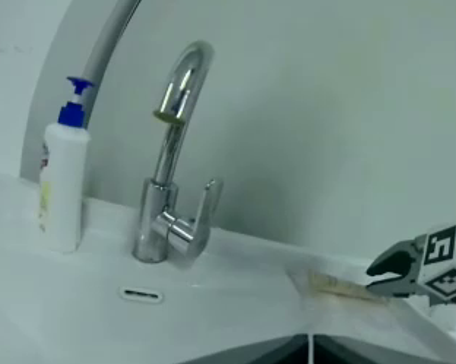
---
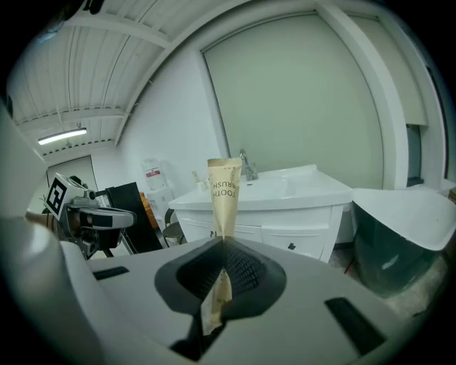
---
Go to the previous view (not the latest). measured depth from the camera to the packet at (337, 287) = 13.5 inches
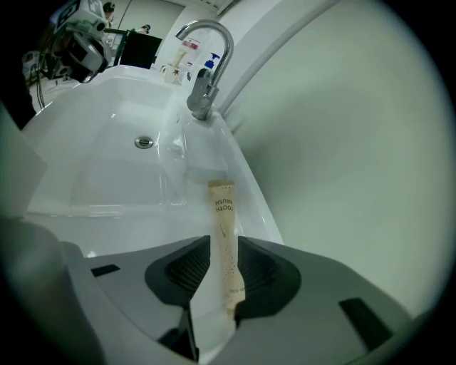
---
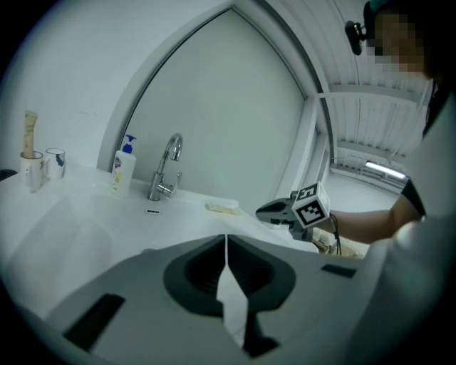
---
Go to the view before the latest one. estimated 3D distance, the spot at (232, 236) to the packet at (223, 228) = 0.7 inches
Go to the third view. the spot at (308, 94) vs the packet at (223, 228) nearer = the packet at (223, 228)
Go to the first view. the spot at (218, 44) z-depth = 18.4 inches
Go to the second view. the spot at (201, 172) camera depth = 44.8 inches
